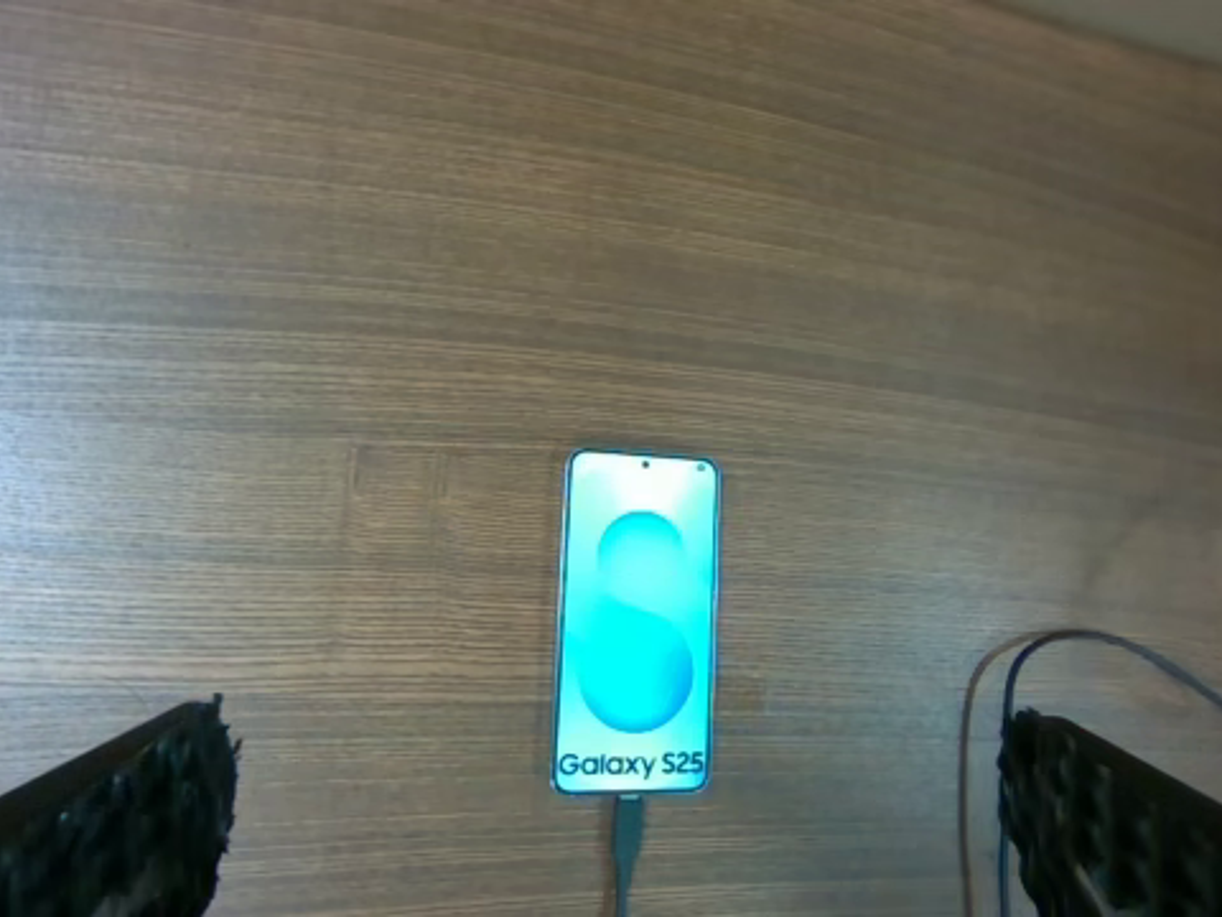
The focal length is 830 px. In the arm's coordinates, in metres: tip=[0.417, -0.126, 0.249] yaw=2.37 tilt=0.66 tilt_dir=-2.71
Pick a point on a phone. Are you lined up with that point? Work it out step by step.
Phone: at (635, 696)
Where the gripper would land if lowered straight down: (460, 631)
Error right in the image ≈ 0.075 m
Error up in the image ≈ -0.028 m
Image right, in the arm's axes = (cos(yaw), sin(yaw)) = (cos(2.37), sin(2.37)) = (-0.717, 0.697)
Image up, in the arm's axes = (-sin(yaw), cos(yaw)) = (-0.697, -0.717)
Move = error right × image right + error up × image up = 0.075 × (-0.717, 0.697) + (-0.028) × (-0.697, -0.717) = (-0.034, 0.072) m
Goal = tip + move = (0.417, -0.126) + (-0.034, 0.072) = (0.383, -0.054) m
Distance to move = √((-0.034)² + 0.072²) = 0.080 m
Lined up (within 0.02 m)? 0.080 ≥ 0.02, so no
